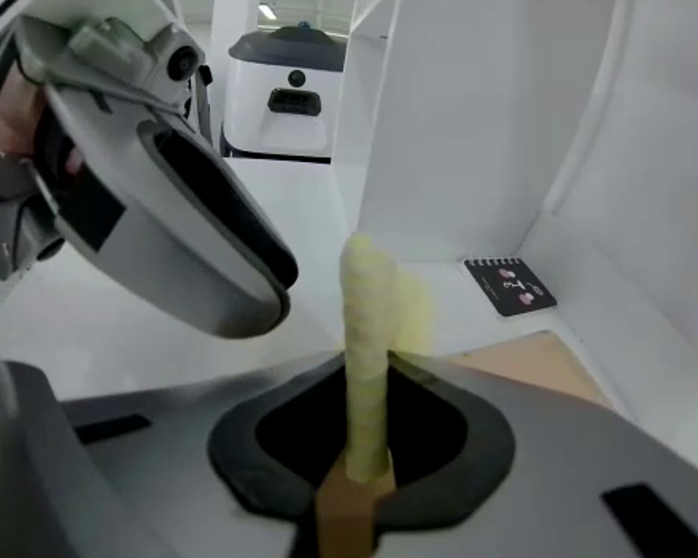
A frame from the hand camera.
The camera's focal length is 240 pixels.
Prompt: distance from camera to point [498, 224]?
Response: I'd say 24.1 centimeters.

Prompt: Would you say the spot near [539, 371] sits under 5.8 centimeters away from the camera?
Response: No.

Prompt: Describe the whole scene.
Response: A grey gripper with a pale yellow, ridged stick at its jaws is seen over a white surface with white panels beside it. Another grey robotic arm reaches in from the left, and a small black spiral-bound notebook and a flat tan item lie on the right. A white, box-like unit with a dark grey top stands in the background.

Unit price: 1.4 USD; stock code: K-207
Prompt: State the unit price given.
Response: The unit price is 1.4 USD.

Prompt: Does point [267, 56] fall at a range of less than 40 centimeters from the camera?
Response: No.

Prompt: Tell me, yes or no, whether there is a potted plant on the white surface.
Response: No, there isn't.

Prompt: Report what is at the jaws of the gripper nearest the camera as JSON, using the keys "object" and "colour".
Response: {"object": "ridged stick-like item", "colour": "pale yellow"}

